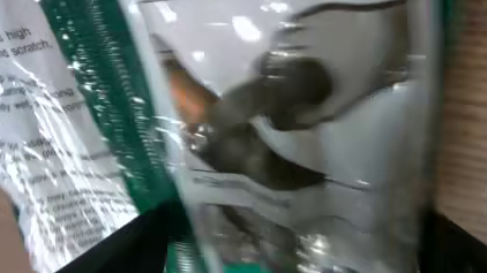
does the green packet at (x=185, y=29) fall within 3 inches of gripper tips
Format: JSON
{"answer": true}
